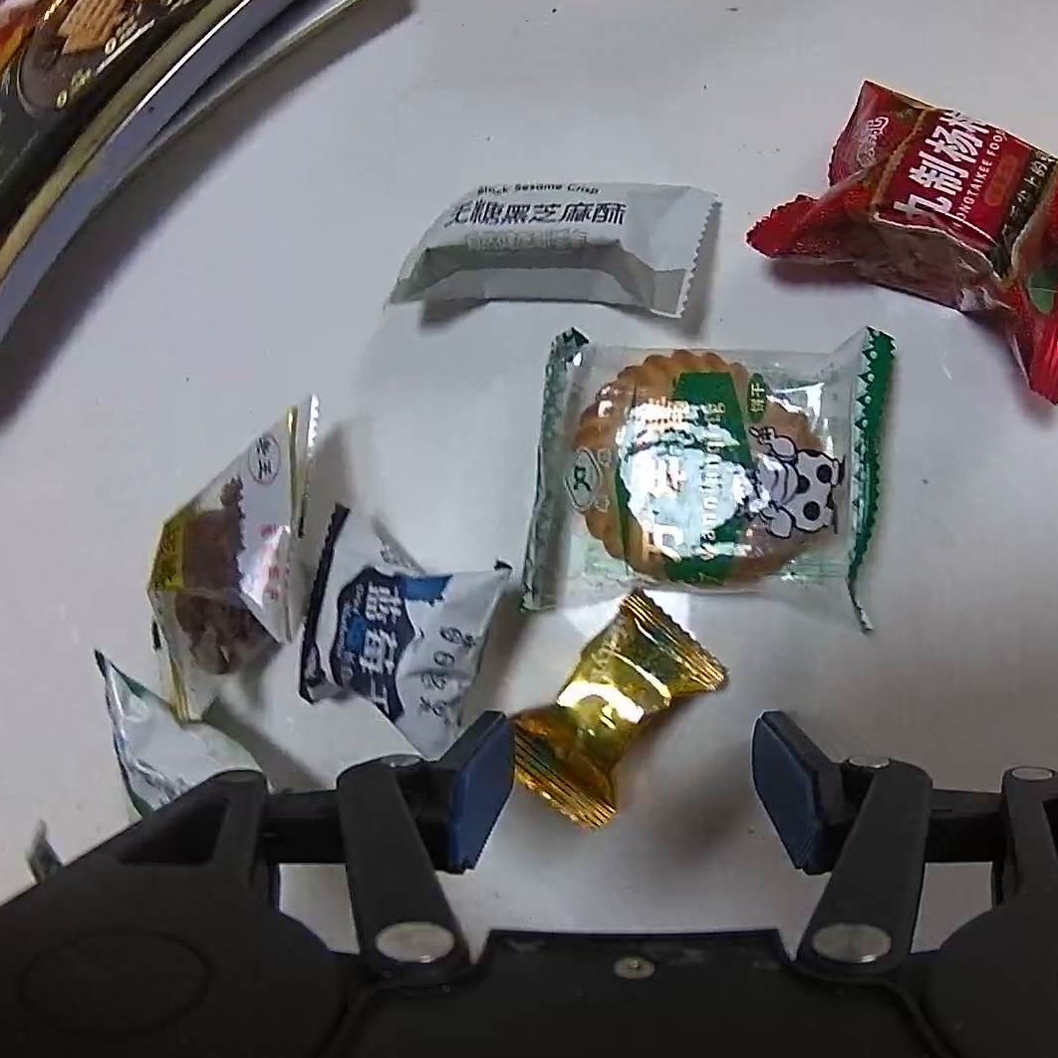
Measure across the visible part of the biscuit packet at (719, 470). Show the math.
Physical span ≈ 7.7 cm
Opposite edges: (537, 459), (885, 481)
Span in pixels = √((885 - 537)² + (481 - 459)²) = 349 px
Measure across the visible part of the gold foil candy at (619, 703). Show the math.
Physical span ≈ 5.1 cm
Opposite edges: (536, 796), (686, 631)
Span in pixels = √((686 - 536)² + (796 - 631)²) = 223 px
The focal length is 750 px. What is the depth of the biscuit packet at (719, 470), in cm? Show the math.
Depth = focal length · physical span / span in pixels = 750 · 7.7 / 349 = 16.5 cm
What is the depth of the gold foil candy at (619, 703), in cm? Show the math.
Depth = focal length · physical span / span in pixels = 750 · 5.1 / 223 = 17.2 cm
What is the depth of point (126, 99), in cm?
17.1
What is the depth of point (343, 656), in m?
0.160
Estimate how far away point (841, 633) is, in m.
0.166
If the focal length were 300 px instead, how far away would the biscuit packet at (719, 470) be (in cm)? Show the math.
Depth = focal length · physical span / span in pixels = 300 · 7.7 / 349 = 6.6 cm
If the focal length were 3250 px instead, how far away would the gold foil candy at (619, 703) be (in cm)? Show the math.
Depth = focal length · physical span / span in pixels = 3250 · 5.1 / 223 = 74.3 cm
